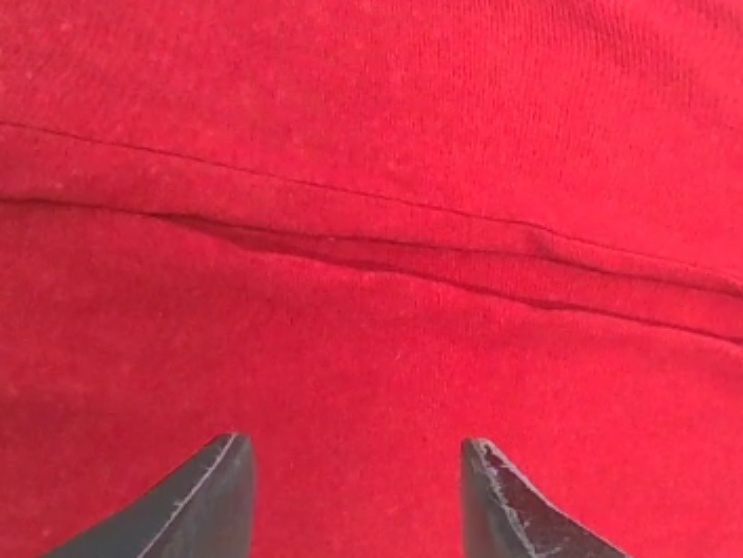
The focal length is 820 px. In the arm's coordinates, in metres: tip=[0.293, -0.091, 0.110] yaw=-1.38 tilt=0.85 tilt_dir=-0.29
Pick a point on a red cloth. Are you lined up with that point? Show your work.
Red cloth: at (190, 121)
Going straight down, the gripper lands at: (205, 367)
Error right in the picture ≈ -0.003 m
Error up in the picture ≈ 0.069 m
Picture right, in the arm's axes = (cos(yaw), sin(yaw)) = (cos(-1.38), sin(-1.38)) = (0.190, -0.982)
Picture up, in the arm's axes = (-sin(yaw), cos(yaw)) = (0.982, 0.190)
Move = error right × picture right + error up × picture up = -0.003 × (0.190, -0.982) + 0.069 × (0.982, 0.190) = (0.067, 0.016) m
Goal = tip + move = (0.293, -0.091) + (0.067, 0.016) = (0.360, -0.075) m
Distance to move = √(0.067² + 0.016²) = 0.069 m
Lined up (within 0.02 m)? 0.069 ≥ 0.02, so no
